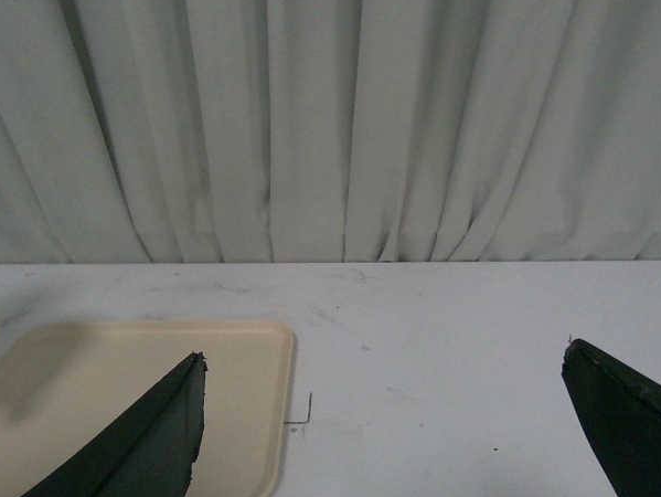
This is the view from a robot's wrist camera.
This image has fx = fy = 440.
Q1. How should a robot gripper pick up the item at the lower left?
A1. Grip it firmly by its raised rim and keep it level while lifting.

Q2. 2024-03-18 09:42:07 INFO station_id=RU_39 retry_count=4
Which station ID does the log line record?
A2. The log line records the station ID RU_39.

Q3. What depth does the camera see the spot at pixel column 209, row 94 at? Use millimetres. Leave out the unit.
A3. 478

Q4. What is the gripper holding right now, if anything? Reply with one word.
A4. Nothing

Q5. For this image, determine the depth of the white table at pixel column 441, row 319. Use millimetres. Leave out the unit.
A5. 523

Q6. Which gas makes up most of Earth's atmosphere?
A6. Nitrogen makes up most of Earth's atmosphere.

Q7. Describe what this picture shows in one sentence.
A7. Two dark gripper fingers reach over a scuffed white table with a beige tray on the left and a pale grey curtain hanging behind.

